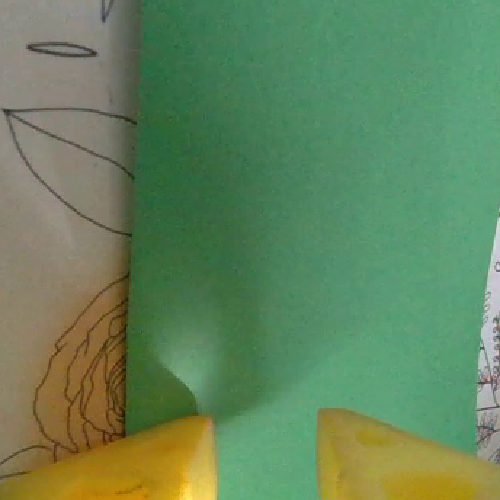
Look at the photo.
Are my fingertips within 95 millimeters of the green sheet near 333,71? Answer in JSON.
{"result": true}
